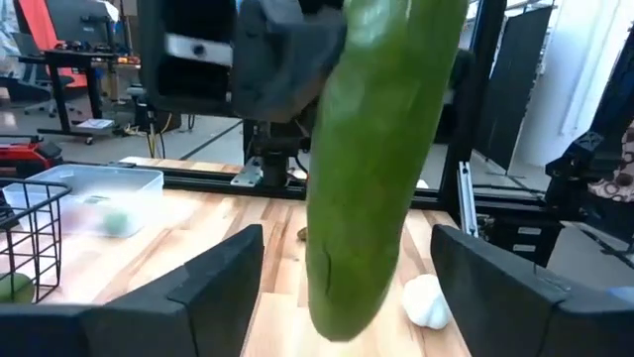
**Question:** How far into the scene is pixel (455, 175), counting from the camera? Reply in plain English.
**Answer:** The range from the camera to pixel (455, 175) is 0.63 metres.

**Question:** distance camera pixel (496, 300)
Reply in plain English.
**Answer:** The camera sees pixel (496, 300) at a depth of 0.07 metres.

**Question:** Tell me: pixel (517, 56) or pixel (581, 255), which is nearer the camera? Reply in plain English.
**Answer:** For pixel (517, 56) versus pixel (581, 255), closer to the camera is pixel (581, 255).

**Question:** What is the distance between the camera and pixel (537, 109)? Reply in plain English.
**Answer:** Pixel (537, 109) sits 3.86 metres from the camera.

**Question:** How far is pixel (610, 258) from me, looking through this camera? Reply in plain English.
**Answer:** The estimated depth of pixel (610, 258) from the camera is 2.26 metres.

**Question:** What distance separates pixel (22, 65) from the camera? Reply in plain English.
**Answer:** The distance between the lens and pixel (22, 65) is 3.90 metres.

